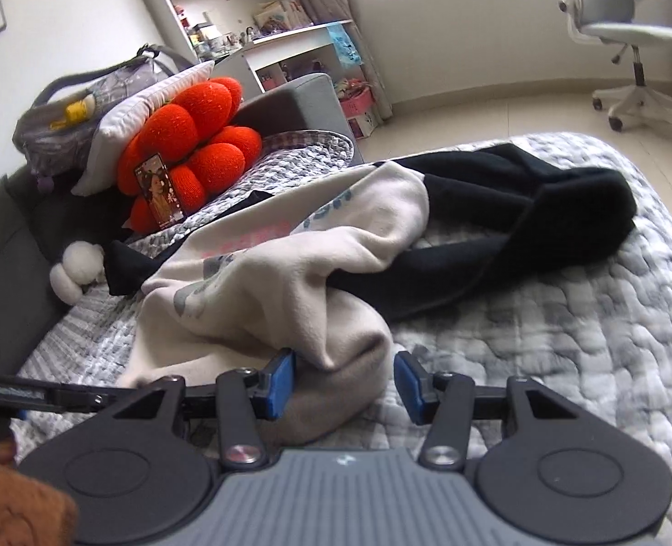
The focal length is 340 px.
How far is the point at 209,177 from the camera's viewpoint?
641 mm

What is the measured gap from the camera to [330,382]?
15.8cm

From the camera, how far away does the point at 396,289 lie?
0.205 meters

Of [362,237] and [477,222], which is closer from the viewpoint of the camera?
[362,237]

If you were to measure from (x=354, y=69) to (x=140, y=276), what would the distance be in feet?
6.251

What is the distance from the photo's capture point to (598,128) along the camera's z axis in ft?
3.440

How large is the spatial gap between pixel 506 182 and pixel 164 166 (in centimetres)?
59.3

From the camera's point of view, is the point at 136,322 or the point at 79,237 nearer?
the point at 136,322

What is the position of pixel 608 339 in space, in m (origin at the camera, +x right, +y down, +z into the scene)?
(0.139, 0.034, 0.130)

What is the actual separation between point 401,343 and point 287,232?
0.195 m

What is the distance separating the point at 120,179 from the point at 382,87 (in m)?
1.778

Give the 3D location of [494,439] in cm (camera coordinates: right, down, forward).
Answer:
(6.9, 7.3, 12.4)

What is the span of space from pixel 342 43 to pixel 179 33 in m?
0.875

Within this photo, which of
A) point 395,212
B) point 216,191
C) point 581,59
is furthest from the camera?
point 581,59

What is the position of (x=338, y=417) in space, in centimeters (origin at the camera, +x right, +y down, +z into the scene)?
(0.1, 7.2, 16.0)

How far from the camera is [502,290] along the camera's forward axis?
186 mm

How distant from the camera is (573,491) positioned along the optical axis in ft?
0.124

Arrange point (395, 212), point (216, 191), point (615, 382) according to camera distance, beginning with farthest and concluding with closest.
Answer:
point (216, 191) > point (395, 212) > point (615, 382)

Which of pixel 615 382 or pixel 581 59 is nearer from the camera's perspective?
pixel 615 382

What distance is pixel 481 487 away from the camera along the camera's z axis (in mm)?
45

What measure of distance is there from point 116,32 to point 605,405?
169.9 cm

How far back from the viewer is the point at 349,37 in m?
1.673

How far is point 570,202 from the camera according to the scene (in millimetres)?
157
